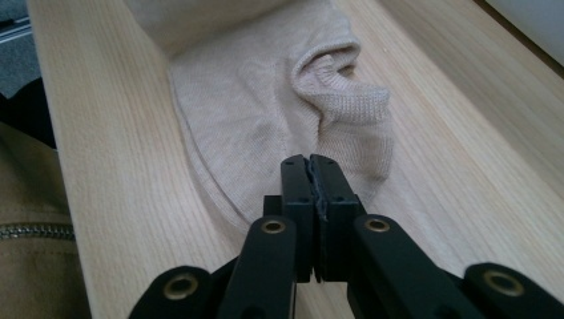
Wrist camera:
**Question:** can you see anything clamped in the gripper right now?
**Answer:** No, nothing is visibly clamped between the jaws.

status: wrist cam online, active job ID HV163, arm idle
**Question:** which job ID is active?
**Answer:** The active job ID is HV163.

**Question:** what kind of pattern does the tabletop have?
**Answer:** It has a light wood-grain pattern.

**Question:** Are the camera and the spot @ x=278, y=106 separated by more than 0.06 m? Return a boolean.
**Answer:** True

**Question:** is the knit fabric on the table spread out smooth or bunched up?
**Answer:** It's folded over and bunched up on its right side.

